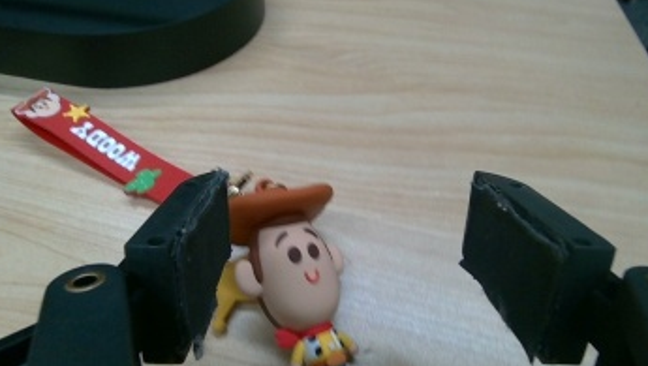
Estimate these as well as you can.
the cowboy keychain near (297, 289) or the surface at (339, 68) in front = the cowboy keychain near (297, 289)
estimated depth of the surface at (34, 2) = 251 mm
the surface at (540, 77) depth value = 223 mm
3D dist the cowboy keychain near (297, 289) to the surface at (474, 34) = 206 mm
distance between the surface at (540, 77) and the surface at (543, 241) = 183 mm
farther from lens, the surface at (474, 34) or the surface at (254, 115) = the surface at (474, 34)
range the surface at (216, 83) to the surface at (254, 115) = 32 mm
nearer item, the surface at (543, 241) vs the surface at (216, 83) = the surface at (543, 241)
